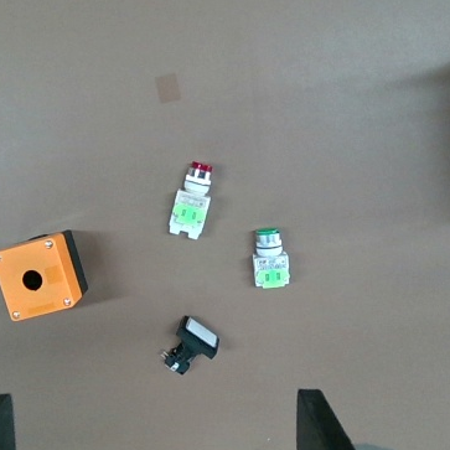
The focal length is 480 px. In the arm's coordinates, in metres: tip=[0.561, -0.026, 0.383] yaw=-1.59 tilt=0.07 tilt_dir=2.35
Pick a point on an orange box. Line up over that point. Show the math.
Orange box: pixel (40, 270)
Going straight down, the gripper lands at: (196, 230)
Gap right in the picture ≈ -0.162 m
Gap up in the picture ≈ -0.034 m
Picture right, in the arm's axes = (cos(yaw), sin(yaw)) = (cos(-1.59), sin(-1.59)) = (-0.019, -1.000)
Picture up, in the arm's axes = (-sin(yaw), cos(yaw)) = (1.000, -0.019)
Move = gap right × picture right + gap up × picture up = -0.162 × (-0.019, -1.000) + (-0.034) × (1.000, -0.019) = (-0.031, 0.163) m
New position = tip + move = (0.561, -0.026) + (-0.031, 0.163) = (0.530, 0.137) m
Length of the move = √((-0.031)² + 0.163²) = 0.166 m
Lined up already (within 0.02 m)? 0.166 ≥ 0.02, so no
